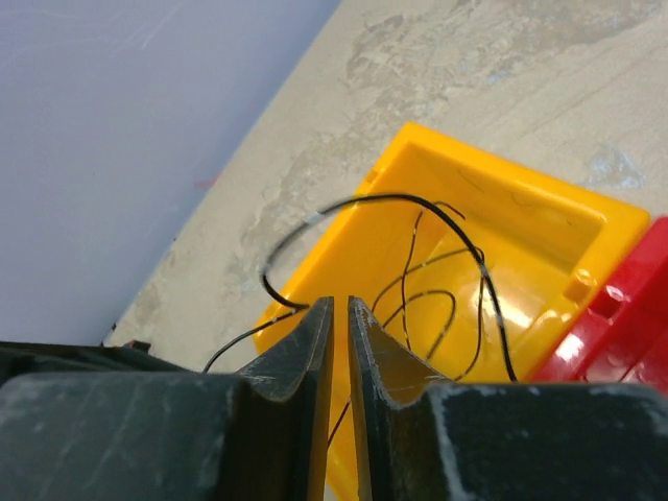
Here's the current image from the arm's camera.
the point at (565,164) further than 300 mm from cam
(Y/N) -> N
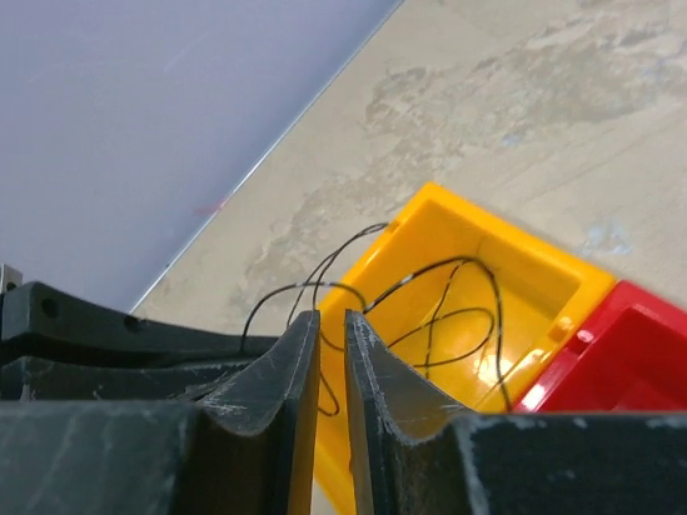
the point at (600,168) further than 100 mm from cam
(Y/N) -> Y
